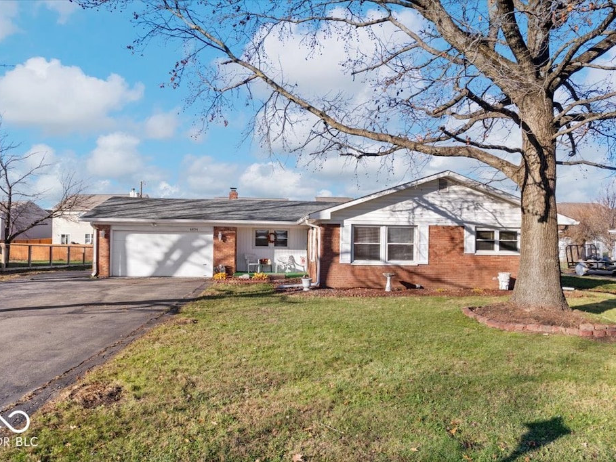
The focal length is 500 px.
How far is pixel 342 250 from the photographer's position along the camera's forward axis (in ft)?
54.9

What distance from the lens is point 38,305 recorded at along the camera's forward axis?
12.4 meters

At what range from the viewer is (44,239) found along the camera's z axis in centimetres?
5008

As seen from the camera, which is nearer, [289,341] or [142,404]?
[142,404]

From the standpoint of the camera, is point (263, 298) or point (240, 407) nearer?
point (240, 407)

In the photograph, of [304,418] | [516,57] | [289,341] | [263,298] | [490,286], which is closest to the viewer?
[304,418]

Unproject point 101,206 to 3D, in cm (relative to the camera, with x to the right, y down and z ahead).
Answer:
(-954, -114, 2279)

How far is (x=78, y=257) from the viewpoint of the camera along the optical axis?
42.1m

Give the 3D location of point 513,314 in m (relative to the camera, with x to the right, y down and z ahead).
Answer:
(4.05, 1.65, 9.83)

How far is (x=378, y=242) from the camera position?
55.4 feet

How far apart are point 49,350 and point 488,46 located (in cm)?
993

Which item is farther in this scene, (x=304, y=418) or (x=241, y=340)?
(x=241, y=340)

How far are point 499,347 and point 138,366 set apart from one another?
5.32m

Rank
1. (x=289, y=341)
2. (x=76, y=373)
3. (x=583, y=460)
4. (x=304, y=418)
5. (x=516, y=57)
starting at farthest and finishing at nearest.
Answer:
(x=516, y=57), (x=289, y=341), (x=76, y=373), (x=304, y=418), (x=583, y=460)

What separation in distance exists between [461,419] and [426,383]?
42.2 inches

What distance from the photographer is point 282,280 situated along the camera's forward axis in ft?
63.3

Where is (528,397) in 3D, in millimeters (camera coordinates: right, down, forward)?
(2411, 1823, 5465)

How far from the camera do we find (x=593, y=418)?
4892mm

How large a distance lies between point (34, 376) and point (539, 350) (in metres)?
7.08

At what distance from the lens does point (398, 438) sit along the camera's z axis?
14.4 feet

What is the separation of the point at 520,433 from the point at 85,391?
4.51 meters

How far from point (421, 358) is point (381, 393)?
1.66 metres

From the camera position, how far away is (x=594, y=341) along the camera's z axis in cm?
828
